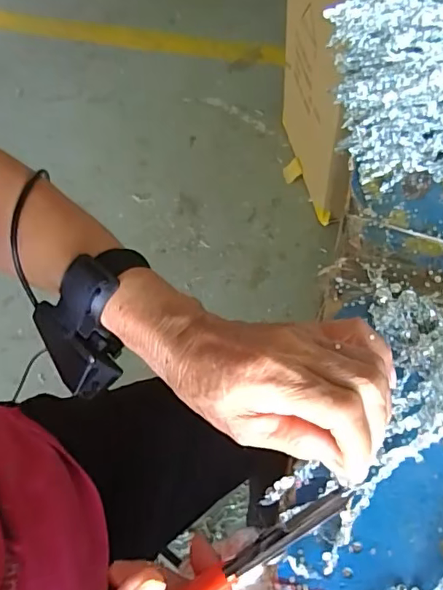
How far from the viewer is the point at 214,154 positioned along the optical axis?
134.9 centimetres

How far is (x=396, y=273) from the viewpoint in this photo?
1.173ft

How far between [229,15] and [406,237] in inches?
78.17

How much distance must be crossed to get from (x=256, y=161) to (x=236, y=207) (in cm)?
16.4

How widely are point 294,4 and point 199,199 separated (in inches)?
19.70

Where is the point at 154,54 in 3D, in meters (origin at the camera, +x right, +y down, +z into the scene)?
(-0.219, -0.809, 1.685)

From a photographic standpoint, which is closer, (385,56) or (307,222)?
(385,56)

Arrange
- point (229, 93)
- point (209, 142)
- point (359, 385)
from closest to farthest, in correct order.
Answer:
1. point (359, 385)
2. point (209, 142)
3. point (229, 93)

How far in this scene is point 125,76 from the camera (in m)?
1.60

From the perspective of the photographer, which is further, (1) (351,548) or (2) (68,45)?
(2) (68,45)

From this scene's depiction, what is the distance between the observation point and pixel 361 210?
382mm

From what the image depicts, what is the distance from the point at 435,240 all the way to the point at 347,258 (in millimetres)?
71

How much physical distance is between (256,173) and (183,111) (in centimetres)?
33.3

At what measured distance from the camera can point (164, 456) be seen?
533mm

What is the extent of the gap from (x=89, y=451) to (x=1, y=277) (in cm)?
80.9

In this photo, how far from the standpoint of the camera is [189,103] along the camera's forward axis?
4.998ft

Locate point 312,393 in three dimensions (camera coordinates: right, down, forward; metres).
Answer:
(0.043, 0.045, 0.229)

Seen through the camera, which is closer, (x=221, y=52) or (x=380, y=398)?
(x=380, y=398)

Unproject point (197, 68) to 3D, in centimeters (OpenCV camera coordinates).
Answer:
(-7.0, -69.7, 152.6)

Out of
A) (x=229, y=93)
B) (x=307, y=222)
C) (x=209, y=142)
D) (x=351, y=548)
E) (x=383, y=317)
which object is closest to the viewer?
(x=351, y=548)

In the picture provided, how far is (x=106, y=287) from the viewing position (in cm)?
30.6

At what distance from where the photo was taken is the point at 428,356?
304 mm

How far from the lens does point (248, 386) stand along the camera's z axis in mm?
239
